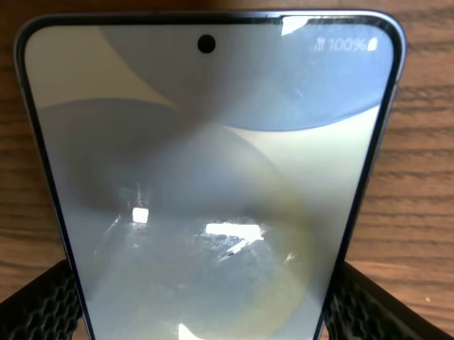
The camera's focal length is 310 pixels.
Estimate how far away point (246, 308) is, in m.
0.088
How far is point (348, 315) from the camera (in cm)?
8.3
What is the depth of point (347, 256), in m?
0.096
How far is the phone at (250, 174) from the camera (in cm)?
7.0
